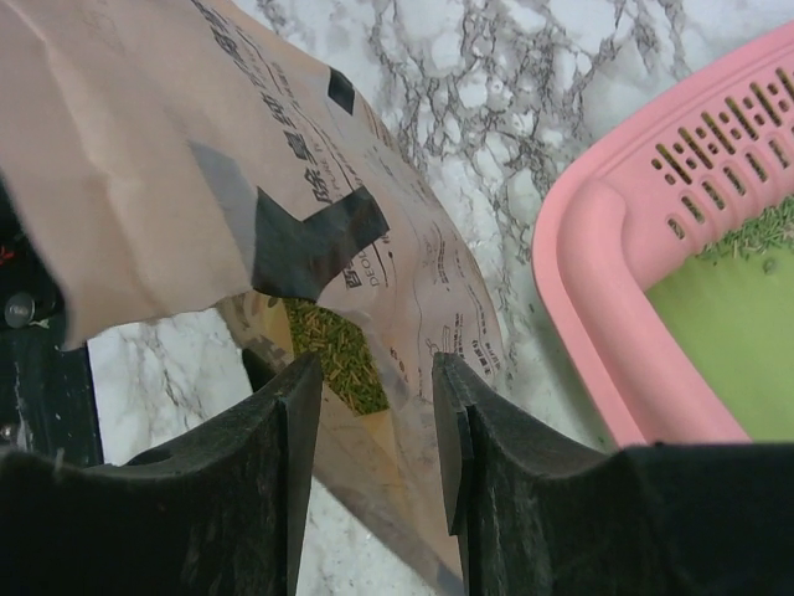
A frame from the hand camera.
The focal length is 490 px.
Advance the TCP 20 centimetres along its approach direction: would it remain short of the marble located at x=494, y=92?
yes
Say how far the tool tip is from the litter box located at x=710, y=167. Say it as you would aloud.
twenty centimetres
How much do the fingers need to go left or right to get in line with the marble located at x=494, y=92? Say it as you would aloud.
right by eight centimetres
